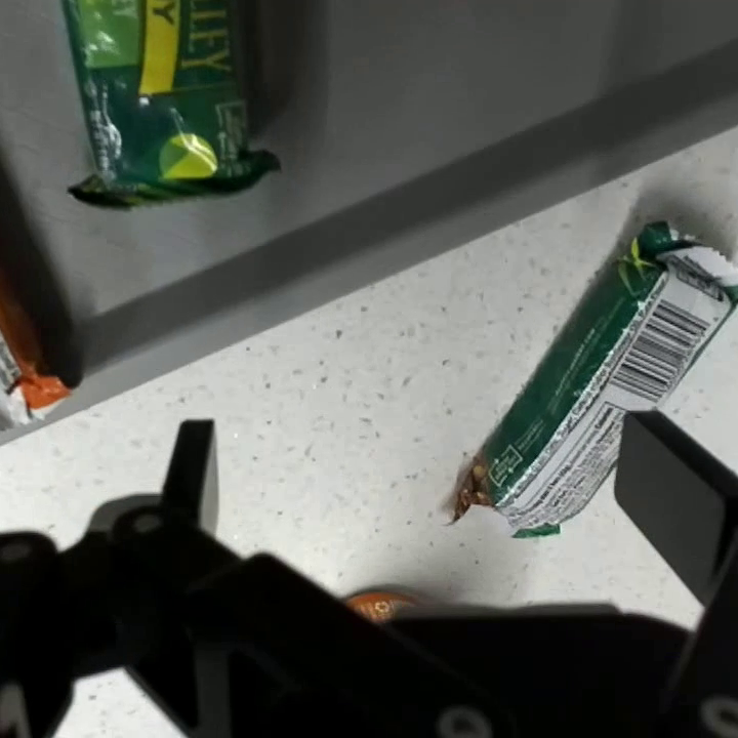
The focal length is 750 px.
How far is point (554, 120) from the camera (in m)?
0.228
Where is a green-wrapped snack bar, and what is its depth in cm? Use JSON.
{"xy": [655, 309], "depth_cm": 24.0}
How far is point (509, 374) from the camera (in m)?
0.272
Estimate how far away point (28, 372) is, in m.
0.205
